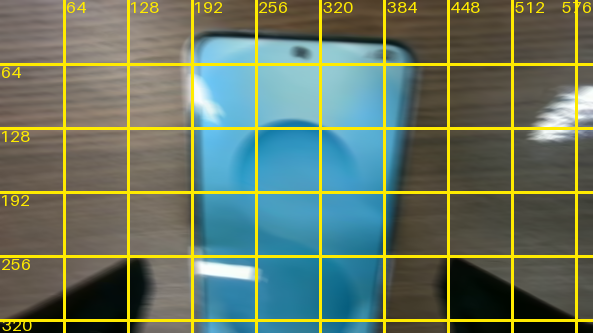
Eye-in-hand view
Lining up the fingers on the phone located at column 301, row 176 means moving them 0.002 m right and 0.024 m up.
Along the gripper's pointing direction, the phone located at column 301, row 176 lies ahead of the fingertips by 0.020 m.
